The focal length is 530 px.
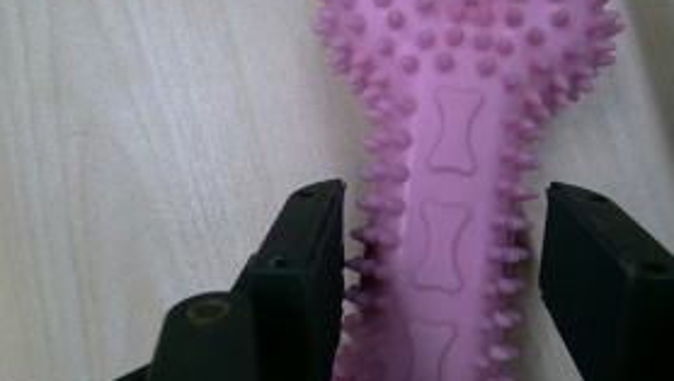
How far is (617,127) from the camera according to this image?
0.114 m

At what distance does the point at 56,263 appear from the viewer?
0.130 meters

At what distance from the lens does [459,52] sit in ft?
0.264

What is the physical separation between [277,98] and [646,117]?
85 mm

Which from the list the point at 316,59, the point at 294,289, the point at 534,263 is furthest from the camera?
the point at 316,59

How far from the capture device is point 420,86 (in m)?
0.081

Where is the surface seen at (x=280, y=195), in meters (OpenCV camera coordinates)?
(-0.013, 0.001, 0.124)

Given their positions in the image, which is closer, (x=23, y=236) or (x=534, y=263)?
(x=534, y=263)

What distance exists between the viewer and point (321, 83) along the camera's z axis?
0.124 metres

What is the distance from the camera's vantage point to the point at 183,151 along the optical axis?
0.419 ft

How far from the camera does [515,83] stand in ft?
0.254

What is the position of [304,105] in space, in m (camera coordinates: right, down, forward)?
(-0.007, -0.020, 0.124)

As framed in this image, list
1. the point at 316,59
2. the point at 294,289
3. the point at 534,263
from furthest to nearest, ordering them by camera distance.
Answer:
the point at 316,59 > the point at 534,263 > the point at 294,289

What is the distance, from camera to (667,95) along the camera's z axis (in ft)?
0.371

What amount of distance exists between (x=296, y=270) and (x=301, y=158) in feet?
0.185

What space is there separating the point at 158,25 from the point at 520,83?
0.091m

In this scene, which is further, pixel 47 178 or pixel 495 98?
pixel 47 178

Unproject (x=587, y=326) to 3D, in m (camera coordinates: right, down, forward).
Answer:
(0.037, 0.020, 0.075)

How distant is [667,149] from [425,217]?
0.072 metres

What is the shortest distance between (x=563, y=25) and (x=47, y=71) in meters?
0.118

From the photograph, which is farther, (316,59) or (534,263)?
(316,59)

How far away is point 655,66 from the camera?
114 mm

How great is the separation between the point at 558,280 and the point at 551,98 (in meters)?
0.030
